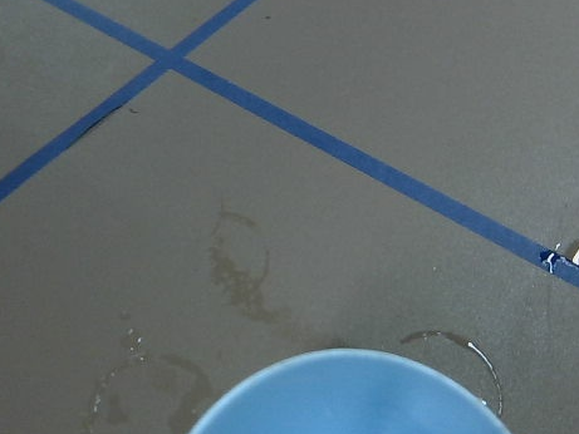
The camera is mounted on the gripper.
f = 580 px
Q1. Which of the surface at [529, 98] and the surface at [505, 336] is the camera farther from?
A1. the surface at [529, 98]

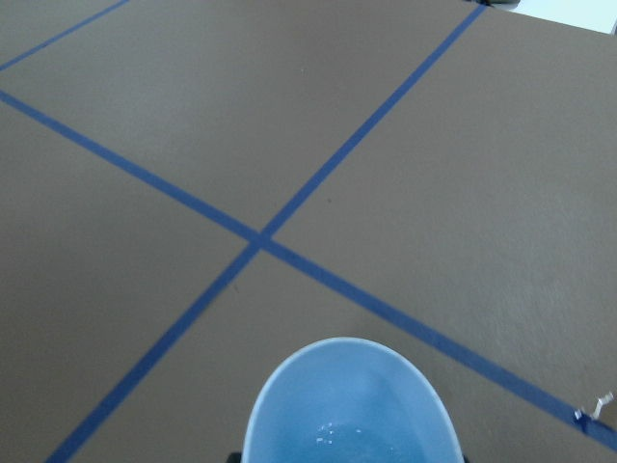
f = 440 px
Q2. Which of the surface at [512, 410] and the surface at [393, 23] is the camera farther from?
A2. the surface at [393, 23]

